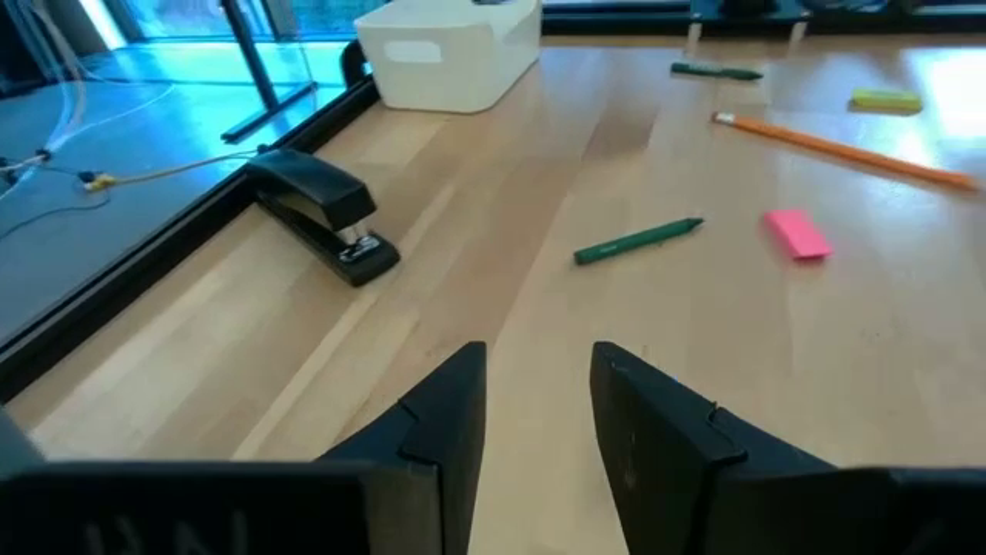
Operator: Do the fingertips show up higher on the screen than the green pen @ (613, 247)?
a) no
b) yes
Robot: a
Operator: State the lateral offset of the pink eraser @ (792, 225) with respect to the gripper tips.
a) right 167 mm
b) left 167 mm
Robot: a
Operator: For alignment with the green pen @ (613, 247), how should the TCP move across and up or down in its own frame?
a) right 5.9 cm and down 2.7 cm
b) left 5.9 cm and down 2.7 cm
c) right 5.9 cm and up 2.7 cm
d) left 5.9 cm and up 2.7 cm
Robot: a
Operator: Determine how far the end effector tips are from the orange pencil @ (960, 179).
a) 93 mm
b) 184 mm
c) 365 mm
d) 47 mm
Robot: c
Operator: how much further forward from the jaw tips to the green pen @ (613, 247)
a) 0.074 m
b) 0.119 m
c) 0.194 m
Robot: c
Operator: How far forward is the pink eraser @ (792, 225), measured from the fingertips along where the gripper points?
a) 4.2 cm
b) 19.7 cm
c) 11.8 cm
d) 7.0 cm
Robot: b
